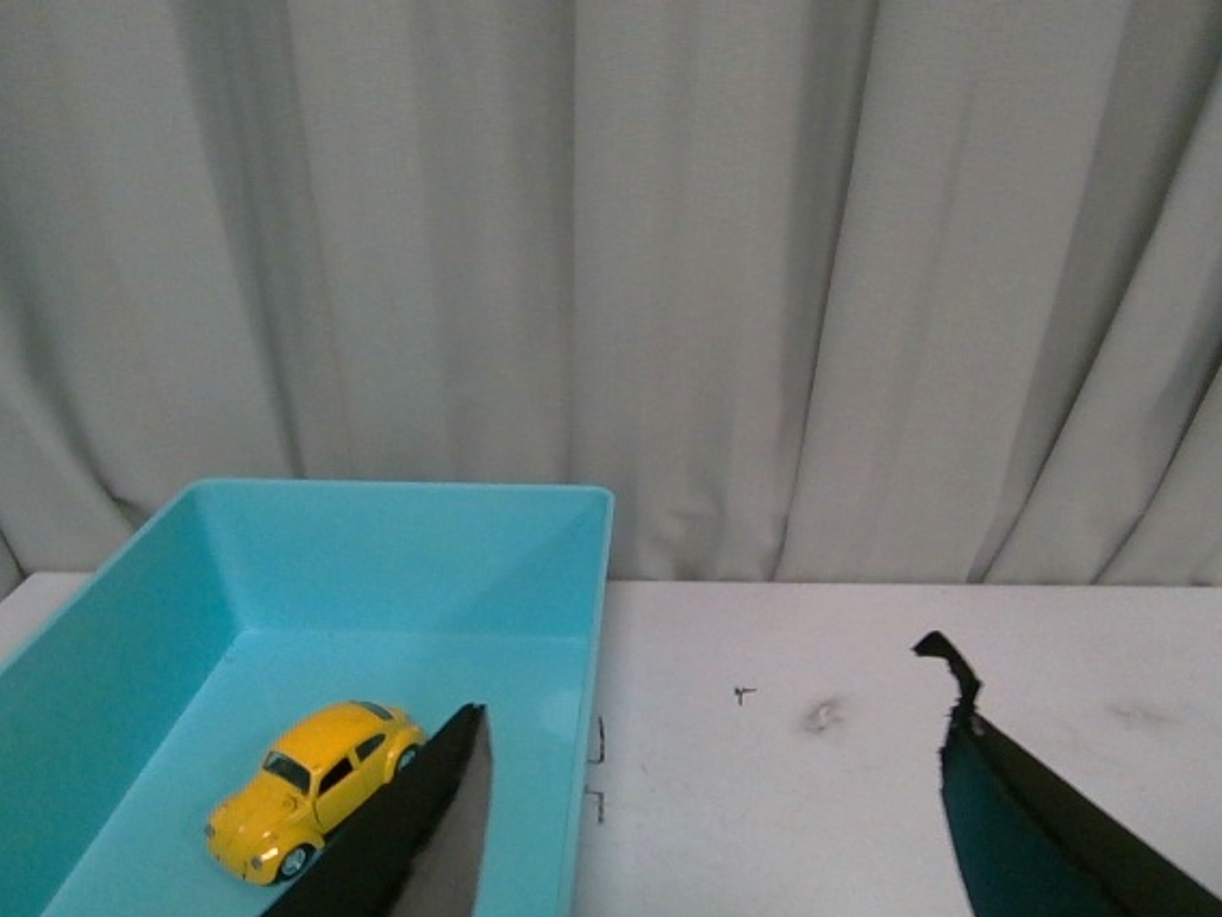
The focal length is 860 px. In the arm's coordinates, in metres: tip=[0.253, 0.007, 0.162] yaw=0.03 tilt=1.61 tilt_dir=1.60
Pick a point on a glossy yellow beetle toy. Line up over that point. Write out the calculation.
Glossy yellow beetle toy: at (310, 788)
Where the gripper would land: below the picture
Gap right in the picture ≈ -0.139 m
Gap up in the picture ≈ 0.196 m
Picture right, in the arm's axes = (cos(yaw), sin(yaw)) = (cos(0.03), sin(0.03)) = (1.000, 0.030)
Picture up, in the arm's axes = (-sin(yaw), cos(yaw)) = (-0.030, 1.000)
Move = gap right × picture right + gap up × picture up = -0.139 × (1.000, 0.030) + 0.196 × (-0.030, 1.000) = (-0.145, 0.192) m
New position = tip + move = (0.253, 0.007) + (-0.145, 0.192) = (0.108, 0.199) m
Length of the move = √((-0.145)² + 0.192²) = 0.241 m
Lined up already (within 0.02 m)? 0.241 ≥ 0.02, so no
